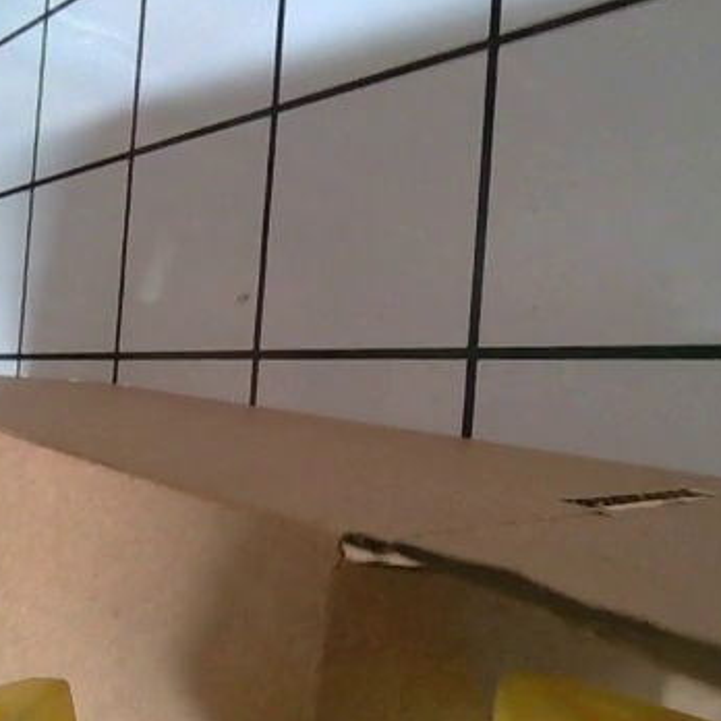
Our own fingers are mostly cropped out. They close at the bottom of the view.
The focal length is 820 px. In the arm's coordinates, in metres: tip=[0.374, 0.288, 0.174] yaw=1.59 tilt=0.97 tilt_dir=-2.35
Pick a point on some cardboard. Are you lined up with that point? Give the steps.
Cardboard: pixel (282, 603)
Where the gripper would land if it went straight down: (284, 718)
Offset right in the picture ≈ 0.001 m
Offset up in the picture ≈ 0.013 m
Picture right, in the arm's axes = (cos(yaw), sin(yaw)) = (cos(1.59), sin(1.59)) = (-0.019, 1.000)
Picture up, in the arm's axes = (-sin(yaw), cos(yaw)) = (-1.000, -0.019)
Move = offset right × picture right + offset up × picture up = 0.001 × (-0.019, 1.000) + 0.013 × (-1.000, -0.019) = (-0.013, 0.001) m
Goal = tip + move = (0.374, 0.288) + (-0.013, 0.001) = (0.361, 0.289) m
Distance to move = √((-0.013)² + 0.001²) = 0.013 m
Lined up (within 0.02 m)? 0.013 < 0.02, so yes
